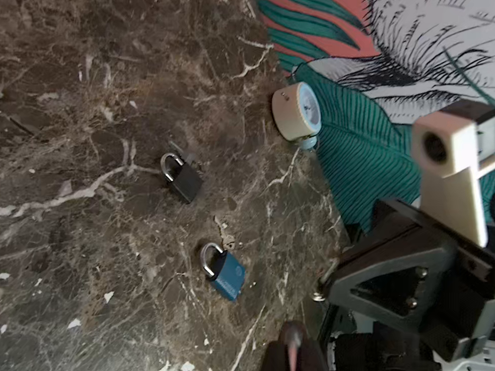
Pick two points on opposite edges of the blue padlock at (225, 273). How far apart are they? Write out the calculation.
Physical span ≈ 6.1 cm
Edge pixels: (202, 247), (240, 290)
Span in the image = √((240 - 202)² + (290 - 247)²) = 57 px
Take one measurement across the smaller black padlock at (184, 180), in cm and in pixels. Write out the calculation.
Physical span ≈ 4.8 cm
Edge pixels: (161, 158), (197, 193)
Span in the image = √((197 - 161)² + (193 - 158)²) = 50 px
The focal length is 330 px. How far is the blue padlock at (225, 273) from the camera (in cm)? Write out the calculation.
Distance = focal length × physical span / span in the image = 330 × 6.1 / 57 = 35.3 cm
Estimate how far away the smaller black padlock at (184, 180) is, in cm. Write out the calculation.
Distance = focal length × physical span / span in the image = 330 × 4.8 / 50 = 31.7 cm
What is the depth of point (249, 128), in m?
0.49
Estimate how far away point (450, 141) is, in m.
0.19
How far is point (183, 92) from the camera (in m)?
0.39
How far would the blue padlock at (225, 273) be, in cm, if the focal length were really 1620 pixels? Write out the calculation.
Distance = focal length × physical span / span in the image = 1620 × 6.1 / 57 = 173.4 cm
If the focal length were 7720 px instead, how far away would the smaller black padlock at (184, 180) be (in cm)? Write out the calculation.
Distance = focal length × physical span / span in the image = 7720 × 4.8 / 50 = 741.1 cm
